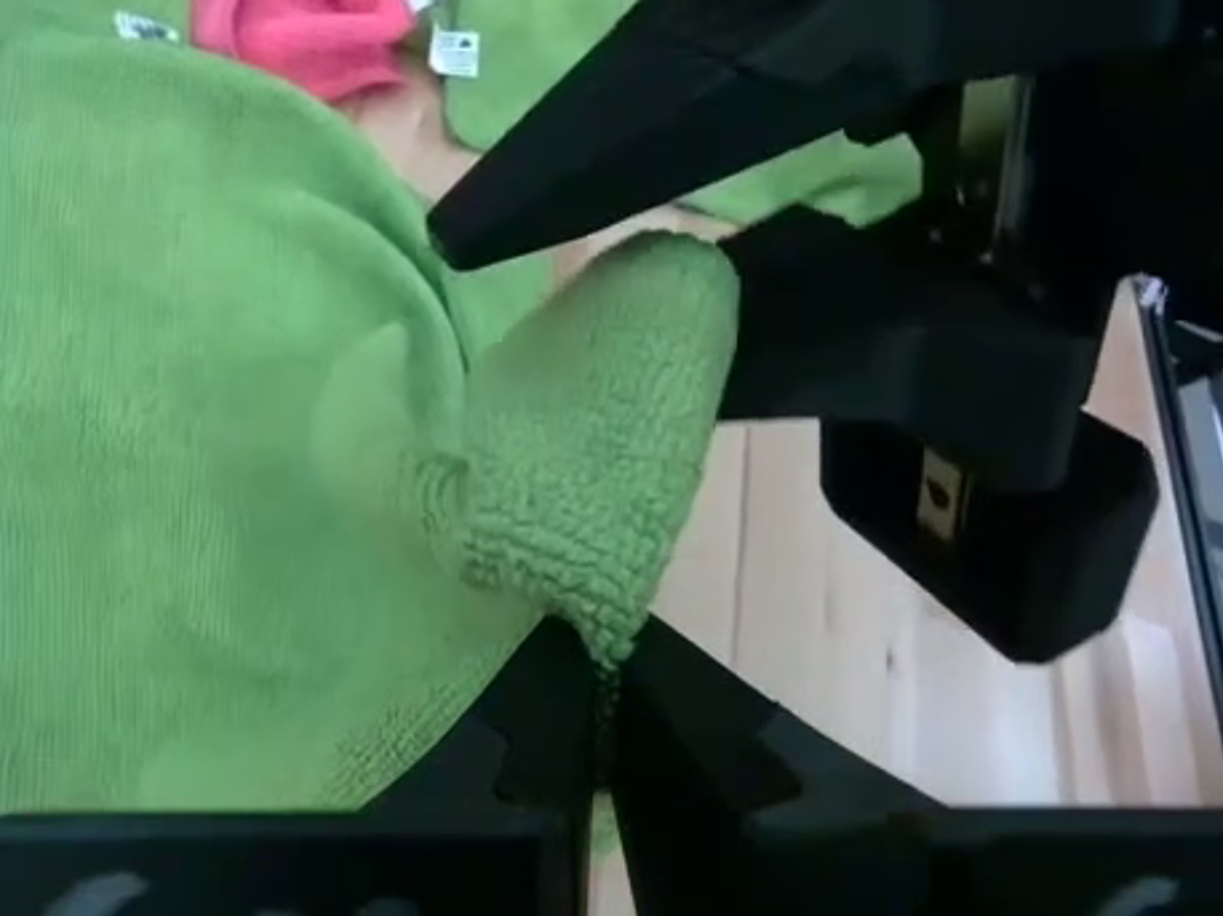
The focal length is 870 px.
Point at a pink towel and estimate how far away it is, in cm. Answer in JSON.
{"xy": [321, 41], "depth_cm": 36.0}
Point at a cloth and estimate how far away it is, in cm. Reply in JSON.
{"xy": [855, 182], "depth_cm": 44.1}
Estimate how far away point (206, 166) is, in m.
0.330
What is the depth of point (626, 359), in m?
0.104
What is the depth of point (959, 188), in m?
0.133
